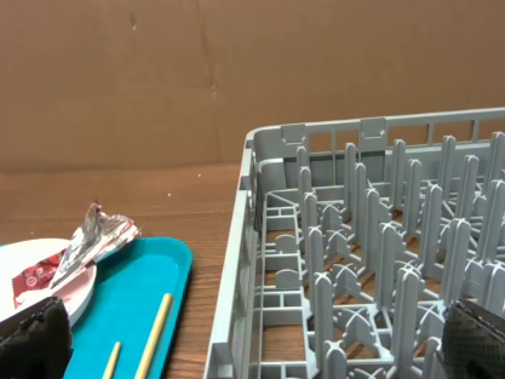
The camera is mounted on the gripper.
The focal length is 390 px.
If I'm looking through this camera, how far away is the teal tray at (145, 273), in mm? Digits only. 403
Does the end effector need a leftward or rightward shift to align with the teal tray? left
